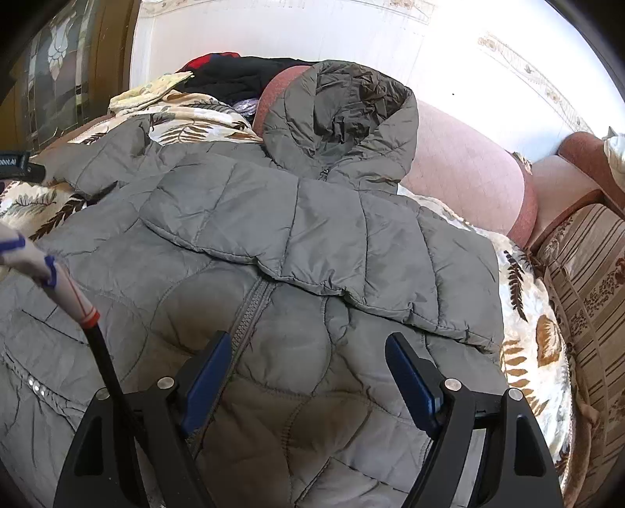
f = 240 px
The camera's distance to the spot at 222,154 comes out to 31 centimeters.
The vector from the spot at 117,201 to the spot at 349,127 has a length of 40 centimeters.
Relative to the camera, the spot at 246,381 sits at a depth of 13 centimeters.
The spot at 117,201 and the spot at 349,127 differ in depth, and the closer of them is the spot at 117,201.
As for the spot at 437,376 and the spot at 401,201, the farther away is the spot at 401,201.
